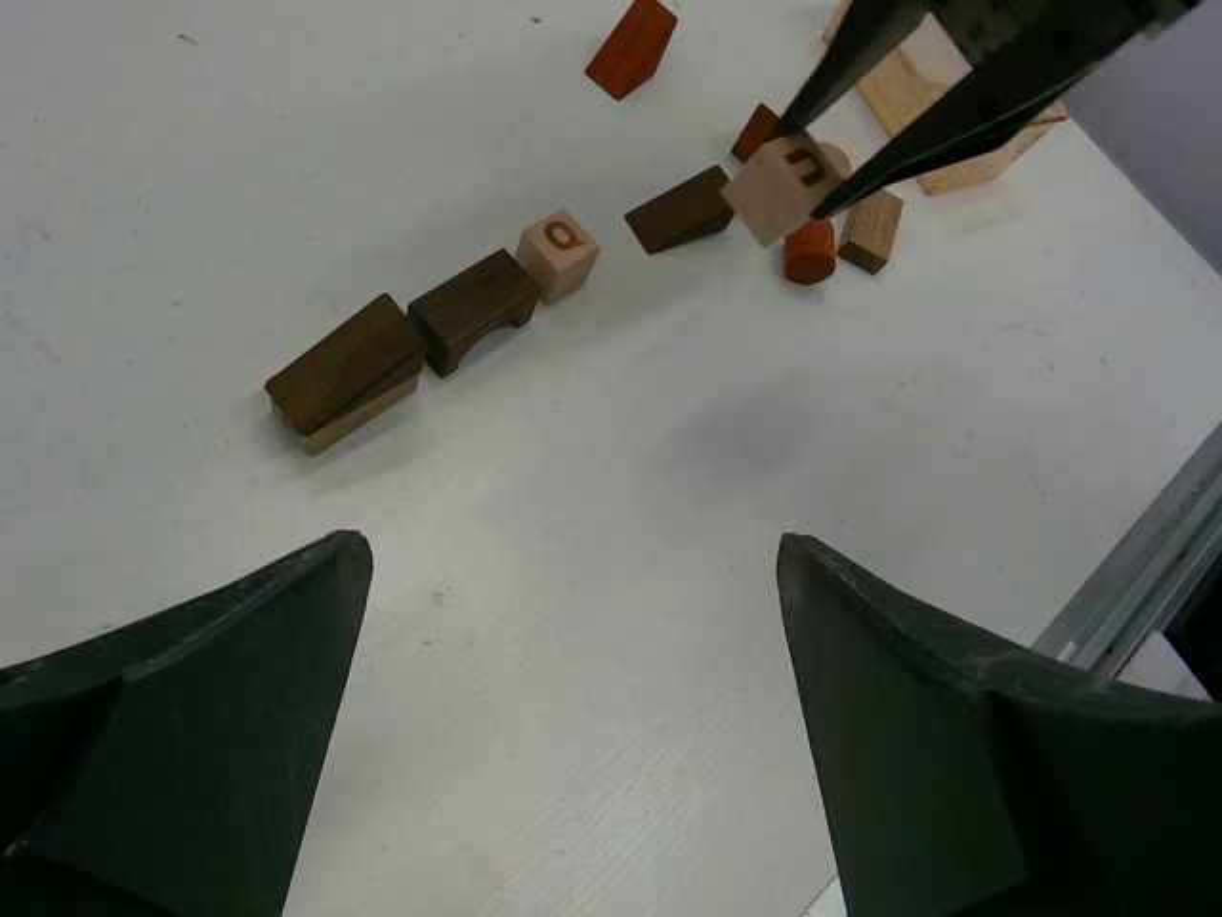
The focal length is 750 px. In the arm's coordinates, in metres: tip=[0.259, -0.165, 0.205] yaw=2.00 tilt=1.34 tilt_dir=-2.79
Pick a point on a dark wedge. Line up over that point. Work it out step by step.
Dark wedge: at (680, 209)
Spot straight below the gripper: (453, 691)
Offset right in the image: about 0.105 m
Offset up in the image: about 0.272 m
Image right, in the arm's axes = (cos(yaw), sin(yaw)) = (cos(2.00), sin(2.00)) = (-0.416, 0.909)
Image up, in the arm's axes = (-sin(yaw), cos(yaw)) = (-0.909, -0.416)
Move = offset right * image right + offset up * image up = 0.105 * (-0.416, 0.909) + 0.272 * (-0.909, -0.416) = (-0.291, -0.018) m
Target = tip + move = (0.259, -0.165) + (-0.291, -0.018) = (-0.032, -0.183) m
Length of the move = sqrt((-0.291)^2 + (-0.018)^2) = 0.292 m
Lined up already (within 0.02 m)? 0.292 >= 0.02, so no
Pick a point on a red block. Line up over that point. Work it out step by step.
Red block: at (634, 46)
Spot straight below the gripper: (453, 691)
Offset right in the image: about 0.074 m
Offset up in the image: about 0.384 m
Image right, in the arm's axes = (cos(yaw), sin(yaw)) = (cos(2.00), sin(2.00)) = (-0.416, 0.909)
Image up, in the arm's axes = (-sin(yaw), cos(yaw)) = (-0.909, -0.416)
Move = offset right * image right + offset up * image up = 0.074 * (-0.416, 0.909) + 0.384 * (-0.909, -0.416) = (-0.380, -0.092) m
Target = tip + move = (0.259, -0.165) + (-0.380, -0.092) = (-0.121, -0.257) m
Length of the move = sqrt((-0.380)^2 + (-0.092)^2) = 0.391 m
Lined up already (within 0.02 m)? 0.391 >= 0.02, so no
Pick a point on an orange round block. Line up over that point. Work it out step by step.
Orange round block: at (810, 253)
Spot straight below the gripper: (453, 691)
Offset right in the image: about 0.181 m
Offset up in the image: about 0.249 m
Image right, in the arm's axes = (cos(yaw), sin(yaw)) = (cos(2.00), sin(2.00)) = (-0.416, 0.909)
Image up, in the arm's axes = (-sin(yaw), cos(yaw)) = (-0.909, -0.416)
Move = offset right * image right + offset up * image up = 0.181 * (-0.416, 0.909) + 0.249 * (-0.909, -0.416) = (-0.302, 0.061) m
Target = tip + move = (0.259, -0.165) + (-0.302, 0.061) = (-0.043, -0.104) m
Length of the move = sqrt((-0.302)^2 + 0.061^2) = 0.308 m
Lined up already (within 0.02 m)? 0.308 >= 0.02, so no
